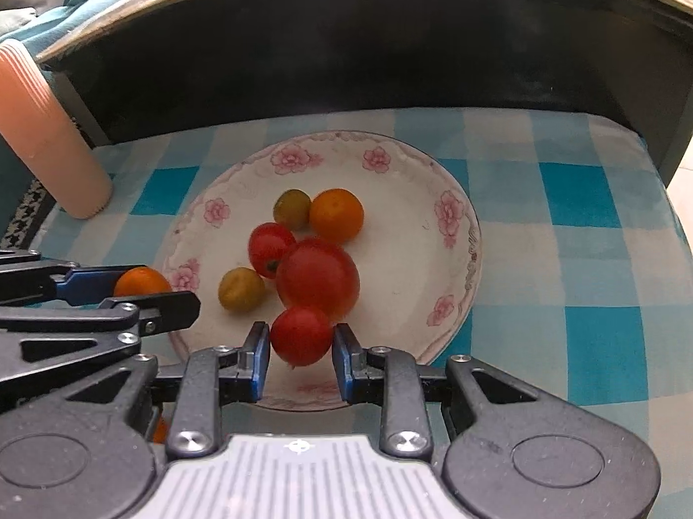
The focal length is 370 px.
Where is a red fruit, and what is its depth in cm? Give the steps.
Location: (317, 274)
Endpoints: (279, 265), (359, 290)
Size in pixels = sqrt((359 - 279)^2 + (290 - 265)^2) = 84 px
Actual size ≈ 4.0 cm
Distance from the camera = focal length * actual size / size in pixels = 370 * 4.0 / 84 = 17.6 cm
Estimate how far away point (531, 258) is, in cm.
18.7
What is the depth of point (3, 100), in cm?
20.3
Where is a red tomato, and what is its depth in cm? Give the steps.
Location: (270, 238)
Endpoints: (254, 268), (281, 225)
Size in pixels = sqrt((281 - 254)^2 + (268 - 225)^2) = 51 px
Actual size ≈ 2.9 cm
Distance from the camera = focal length * actual size / size in pixels = 370 * 2.9 / 51 = 21.0 cm
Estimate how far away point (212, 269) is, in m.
0.231
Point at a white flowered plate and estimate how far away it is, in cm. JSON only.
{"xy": [416, 252], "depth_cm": 20.2}
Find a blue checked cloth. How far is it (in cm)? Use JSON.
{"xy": [584, 308], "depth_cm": 16.0}
